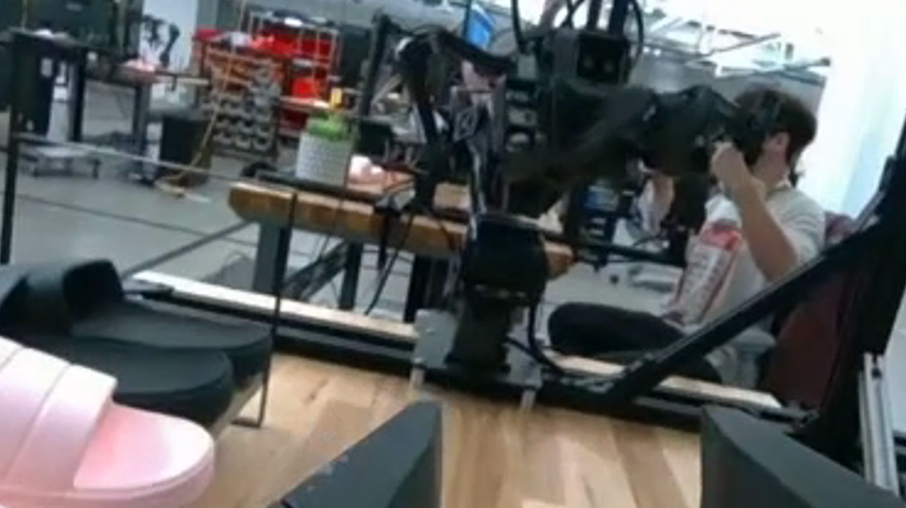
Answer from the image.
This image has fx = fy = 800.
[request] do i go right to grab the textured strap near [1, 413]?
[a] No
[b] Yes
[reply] a
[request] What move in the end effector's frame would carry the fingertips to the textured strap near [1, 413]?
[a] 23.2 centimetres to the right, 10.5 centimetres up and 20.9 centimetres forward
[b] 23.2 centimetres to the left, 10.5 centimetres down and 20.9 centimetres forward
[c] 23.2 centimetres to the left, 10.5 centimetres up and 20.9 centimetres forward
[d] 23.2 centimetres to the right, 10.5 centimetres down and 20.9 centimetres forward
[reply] b
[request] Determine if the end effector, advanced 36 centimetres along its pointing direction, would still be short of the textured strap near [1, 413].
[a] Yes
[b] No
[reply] b
